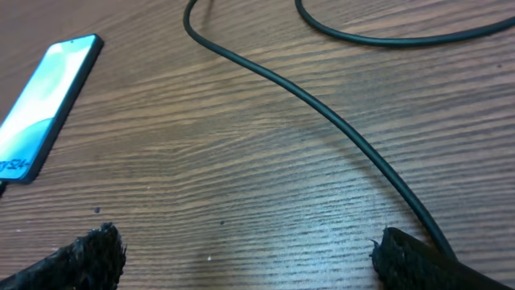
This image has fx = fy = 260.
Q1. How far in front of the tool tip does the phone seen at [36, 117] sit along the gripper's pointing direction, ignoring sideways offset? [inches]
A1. approx. 6 inches

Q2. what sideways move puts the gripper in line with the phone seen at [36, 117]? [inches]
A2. left 8 inches

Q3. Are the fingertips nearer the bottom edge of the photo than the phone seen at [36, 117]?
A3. yes

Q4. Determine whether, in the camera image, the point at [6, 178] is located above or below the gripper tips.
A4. above

